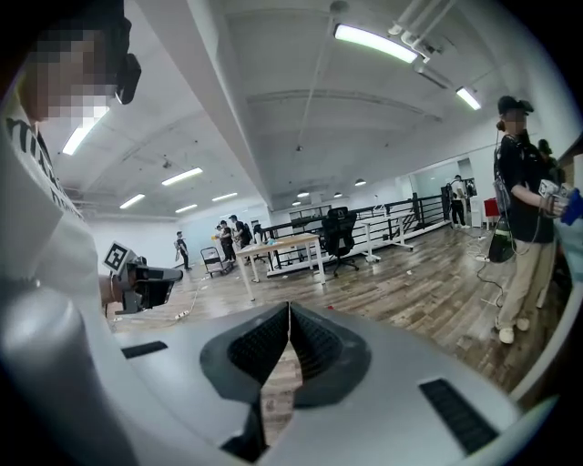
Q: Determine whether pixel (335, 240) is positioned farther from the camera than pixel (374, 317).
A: Yes
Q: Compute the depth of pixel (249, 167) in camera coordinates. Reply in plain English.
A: Roughly 231cm from the viewpoint.
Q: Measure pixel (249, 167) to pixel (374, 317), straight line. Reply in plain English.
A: They're about 283cm apart.
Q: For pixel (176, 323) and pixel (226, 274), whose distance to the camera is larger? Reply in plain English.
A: My answer is pixel (226, 274).
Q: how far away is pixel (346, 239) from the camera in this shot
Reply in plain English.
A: Approximately 205cm.
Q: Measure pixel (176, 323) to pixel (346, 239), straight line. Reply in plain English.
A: Somewhere around 282cm.
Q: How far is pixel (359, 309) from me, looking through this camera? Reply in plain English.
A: Roughly 126cm from the viewpoint.
